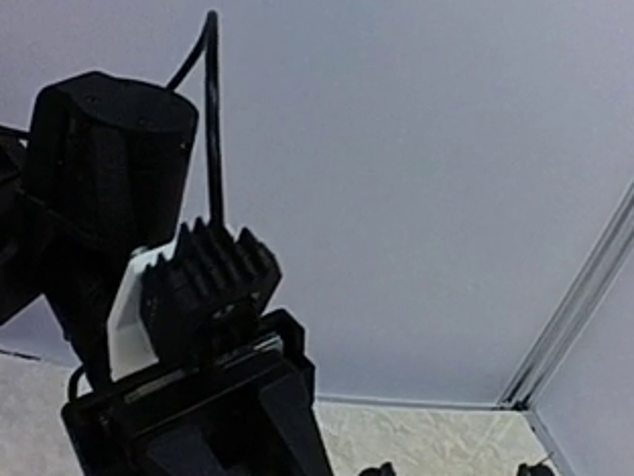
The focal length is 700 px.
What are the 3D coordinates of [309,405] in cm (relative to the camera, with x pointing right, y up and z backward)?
(-0.4, -6.1, -25.1)

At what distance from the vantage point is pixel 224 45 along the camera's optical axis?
59.0 cm

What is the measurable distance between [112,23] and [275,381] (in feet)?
1.356

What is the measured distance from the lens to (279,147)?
0.658 metres

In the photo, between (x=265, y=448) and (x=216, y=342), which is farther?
(x=265, y=448)

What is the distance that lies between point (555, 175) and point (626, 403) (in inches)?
11.64

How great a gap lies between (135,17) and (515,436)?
66.2 cm

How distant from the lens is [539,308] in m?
0.872

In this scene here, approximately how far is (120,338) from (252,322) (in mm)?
51

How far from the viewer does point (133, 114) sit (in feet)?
0.920

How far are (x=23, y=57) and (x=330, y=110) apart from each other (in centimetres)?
28.8

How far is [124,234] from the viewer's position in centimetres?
28.6

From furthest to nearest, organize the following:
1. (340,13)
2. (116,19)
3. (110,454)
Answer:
(340,13)
(116,19)
(110,454)

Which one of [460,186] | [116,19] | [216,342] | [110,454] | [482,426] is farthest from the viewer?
[482,426]

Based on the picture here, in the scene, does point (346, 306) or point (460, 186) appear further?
point (346, 306)

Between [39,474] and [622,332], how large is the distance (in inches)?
26.33

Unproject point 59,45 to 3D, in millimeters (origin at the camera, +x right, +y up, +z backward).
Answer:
(-226, 156, -557)

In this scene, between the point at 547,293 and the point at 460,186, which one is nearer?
the point at 460,186

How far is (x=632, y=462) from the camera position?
739mm

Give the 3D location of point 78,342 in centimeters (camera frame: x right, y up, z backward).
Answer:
(-10.5, -4.7, -29.1)

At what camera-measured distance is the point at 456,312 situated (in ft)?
2.748

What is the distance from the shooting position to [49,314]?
2.269ft

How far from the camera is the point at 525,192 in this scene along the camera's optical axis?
75.5 cm
